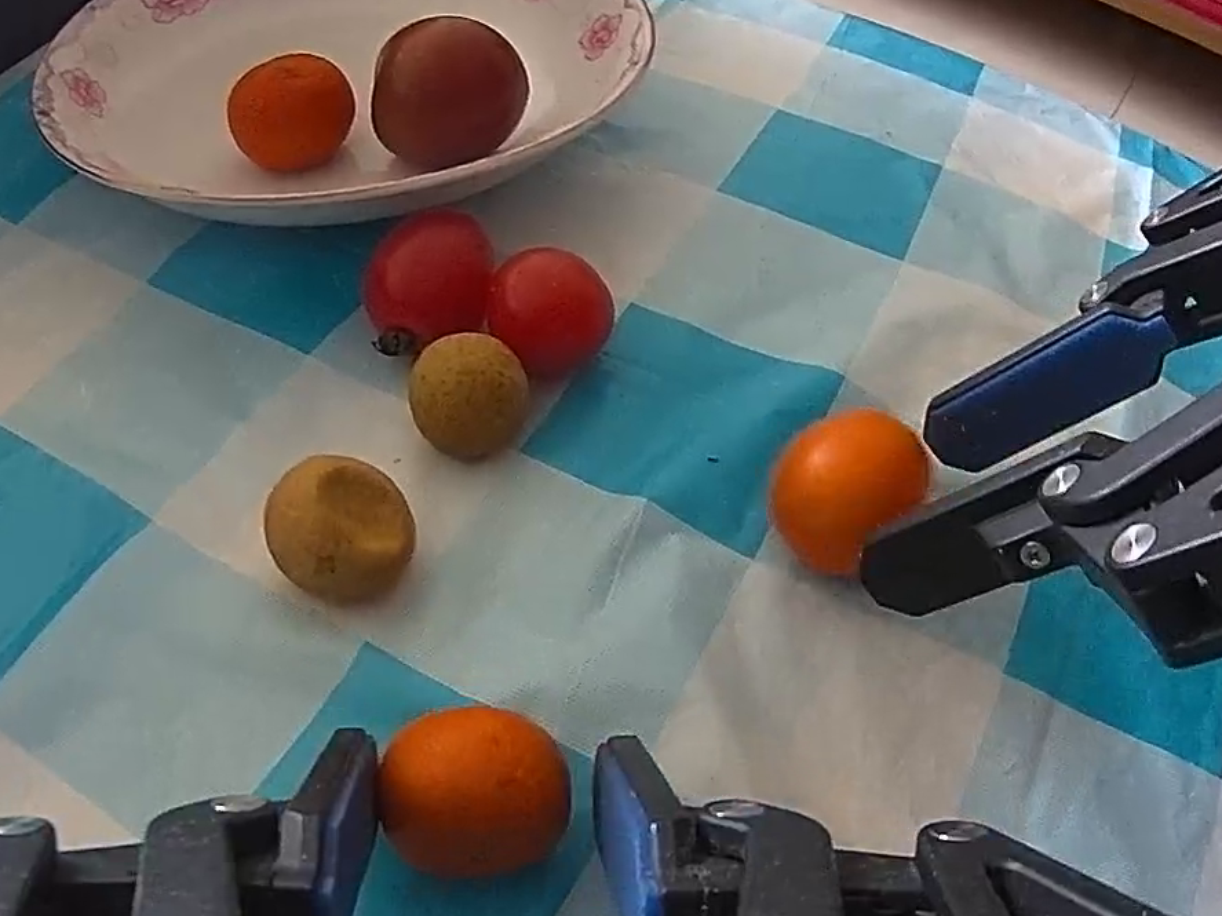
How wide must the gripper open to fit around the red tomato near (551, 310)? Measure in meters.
0.028 m
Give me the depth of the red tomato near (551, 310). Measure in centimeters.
21.4 cm
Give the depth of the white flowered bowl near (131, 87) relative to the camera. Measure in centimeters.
28.4 cm
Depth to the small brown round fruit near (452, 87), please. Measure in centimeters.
24.2 cm
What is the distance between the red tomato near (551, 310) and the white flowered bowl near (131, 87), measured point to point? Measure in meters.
0.167 m
